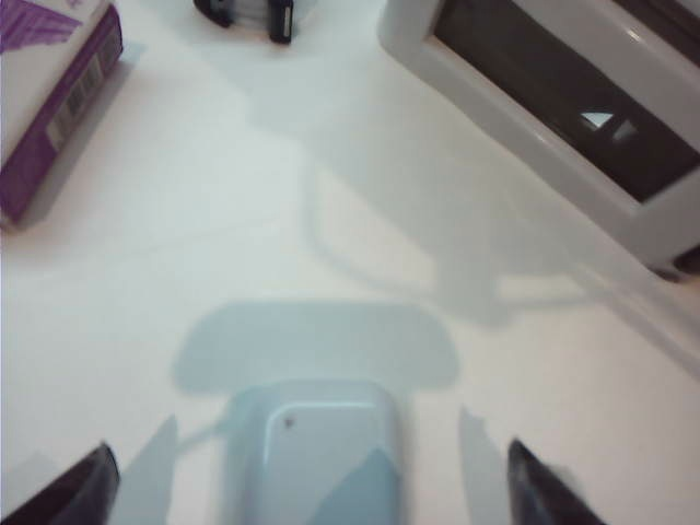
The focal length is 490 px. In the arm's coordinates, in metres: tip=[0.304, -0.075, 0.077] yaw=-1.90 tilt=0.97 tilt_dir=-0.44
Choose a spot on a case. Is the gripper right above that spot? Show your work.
Case: pixel (318, 448)
Going straight down, the gripper lands at: (299, 473)
Gap right in the picture ~ 0.004 m
Gap up in the picture ~ 0.006 m
Picture right, in the arm's axes = (cos(yaw), sin(yaw)) = (cos(-1.90), sin(-1.90)) = (-0.323, -0.946)
Picture up, in the arm's axes = (-sin(yaw), cos(yaw)) = (0.946, -0.323)
Move = gap right * picture right + gap up * picture up = 0.004 * (-0.323, -0.946) + 0.006 * (0.946, -0.323) = (0.004, -0.006) m
Goal = tip + move = (0.304, -0.075) + (0.004, -0.006) = (0.308, -0.081) m
Distance to move = sqrt(0.004**2 + (-0.006)**2) = 0.007 m
Lined up (within 0.02 m)? 0.007 < 0.02, so yes
